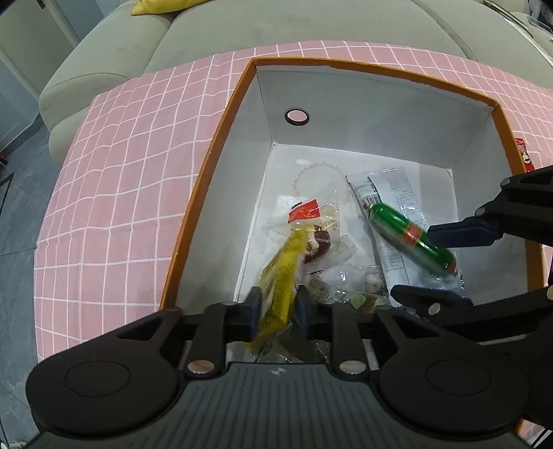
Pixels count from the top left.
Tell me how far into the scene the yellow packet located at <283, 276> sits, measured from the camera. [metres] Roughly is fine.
Roughly 0.13 metres.
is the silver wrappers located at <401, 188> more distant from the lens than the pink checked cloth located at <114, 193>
No.
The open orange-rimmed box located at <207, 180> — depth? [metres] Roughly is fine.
Roughly 0.14 metres.
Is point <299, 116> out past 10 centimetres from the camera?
Yes.
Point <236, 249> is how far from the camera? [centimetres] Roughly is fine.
Roughly 21 centimetres.
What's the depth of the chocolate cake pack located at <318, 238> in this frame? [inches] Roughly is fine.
Roughly 8 inches.
